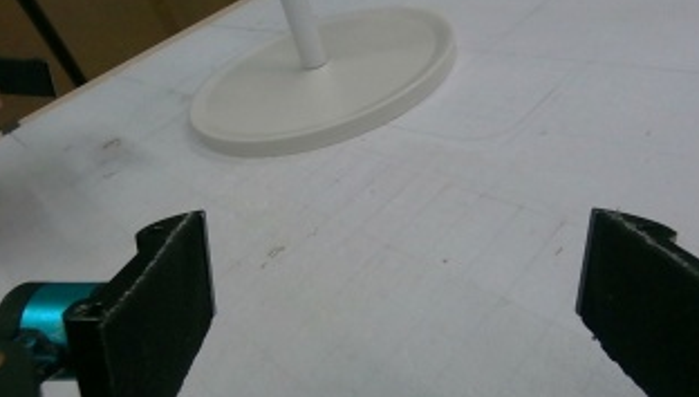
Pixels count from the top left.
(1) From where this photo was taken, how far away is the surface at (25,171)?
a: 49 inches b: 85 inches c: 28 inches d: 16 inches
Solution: d: 16 inches
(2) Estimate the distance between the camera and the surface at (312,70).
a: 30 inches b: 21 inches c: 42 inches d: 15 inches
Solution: d: 15 inches
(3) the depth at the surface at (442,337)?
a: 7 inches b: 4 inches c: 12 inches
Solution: a: 7 inches
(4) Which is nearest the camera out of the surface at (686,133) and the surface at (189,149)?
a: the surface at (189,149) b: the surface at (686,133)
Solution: b: the surface at (686,133)
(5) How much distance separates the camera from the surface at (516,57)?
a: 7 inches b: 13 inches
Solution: b: 13 inches
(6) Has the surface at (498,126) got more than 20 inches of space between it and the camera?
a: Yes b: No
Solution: b: No
